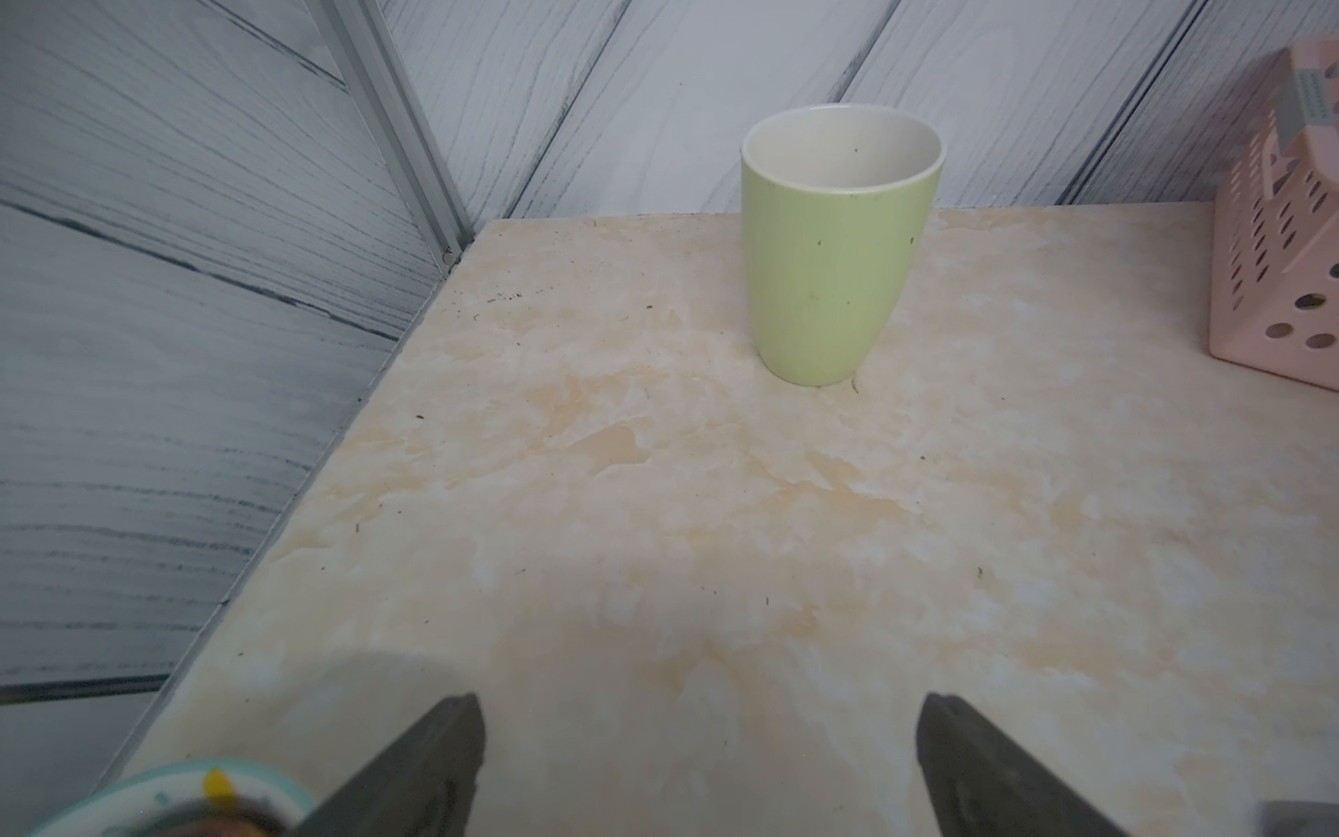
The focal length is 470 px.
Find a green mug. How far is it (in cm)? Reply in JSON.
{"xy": [844, 167], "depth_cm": 21.5}
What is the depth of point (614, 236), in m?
0.35
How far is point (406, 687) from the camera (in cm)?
16.9
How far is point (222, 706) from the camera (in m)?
0.17
